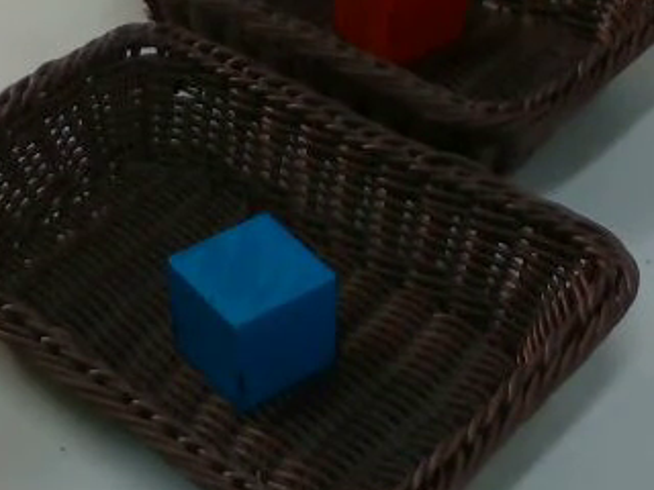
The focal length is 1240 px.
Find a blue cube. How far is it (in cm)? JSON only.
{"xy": [252, 299], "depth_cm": 47.6}
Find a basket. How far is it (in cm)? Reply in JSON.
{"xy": [39, 211], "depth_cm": 58.8}
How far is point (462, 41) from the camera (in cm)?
67.0
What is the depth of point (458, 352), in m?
0.522
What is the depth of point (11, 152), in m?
0.577
